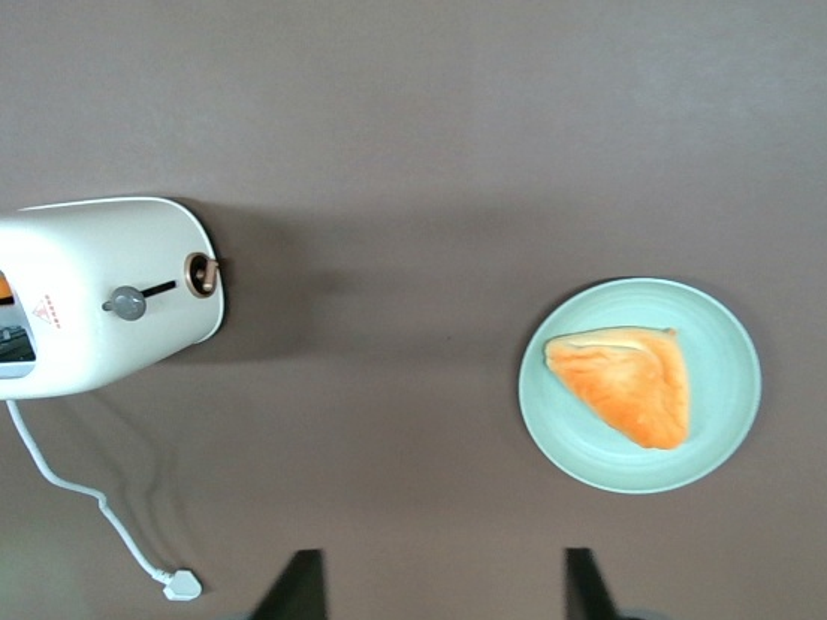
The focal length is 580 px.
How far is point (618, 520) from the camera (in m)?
0.560
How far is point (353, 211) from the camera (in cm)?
49.3
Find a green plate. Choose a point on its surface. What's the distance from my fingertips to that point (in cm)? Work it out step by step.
Where the fingertips would meet: pixel (449, 557), depth ≈ 15.5 cm
Green plate: pixel (570, 434), depth ≈ 52.1 cm
Forward = object depth - fingertip depth = 52.1 - 15.5 = 36.6 cm
Right of the fingertips ≈ 8.7 cm
Down from the fingertips ≈ 1.4 cm
Straight-line distance = √(forward² + right² + down²) = √(36.6² + 8.7² + 1.4²) = 37.6 cm
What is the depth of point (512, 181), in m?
0.466
